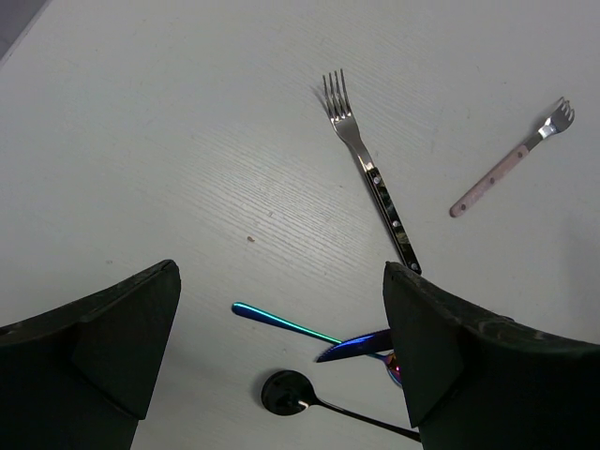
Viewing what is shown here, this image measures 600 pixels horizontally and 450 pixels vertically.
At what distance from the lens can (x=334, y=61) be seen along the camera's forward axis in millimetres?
369

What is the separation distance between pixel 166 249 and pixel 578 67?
1.686ft

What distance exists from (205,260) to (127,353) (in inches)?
8.78

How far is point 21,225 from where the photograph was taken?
297 millimetres

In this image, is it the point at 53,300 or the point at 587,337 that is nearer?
the point at 53,300

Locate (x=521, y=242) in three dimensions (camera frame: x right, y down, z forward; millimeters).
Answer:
(250, 15, 398)

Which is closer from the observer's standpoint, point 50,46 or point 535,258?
point 50,46

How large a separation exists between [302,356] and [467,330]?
0.277 metres

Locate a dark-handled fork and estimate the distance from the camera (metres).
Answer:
(370, 173), 0.357 metres

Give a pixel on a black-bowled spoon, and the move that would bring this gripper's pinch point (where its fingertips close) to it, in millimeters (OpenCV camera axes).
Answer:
[286,392], offset (0, 124, 167)

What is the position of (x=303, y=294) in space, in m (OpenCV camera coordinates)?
(0.010, 0.061, 0.341)

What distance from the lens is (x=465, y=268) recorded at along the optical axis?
14.97 inches

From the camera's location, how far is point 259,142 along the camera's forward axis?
1.132ft

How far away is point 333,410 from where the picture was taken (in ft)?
1.106

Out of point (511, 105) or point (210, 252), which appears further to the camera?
point (511, 105)

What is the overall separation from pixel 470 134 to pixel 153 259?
0.347 m

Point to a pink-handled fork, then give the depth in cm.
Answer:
(506, 169), 39.6 cm

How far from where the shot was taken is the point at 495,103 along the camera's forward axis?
0.406m

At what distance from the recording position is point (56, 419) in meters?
0.075

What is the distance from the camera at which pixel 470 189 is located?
1.277 feet
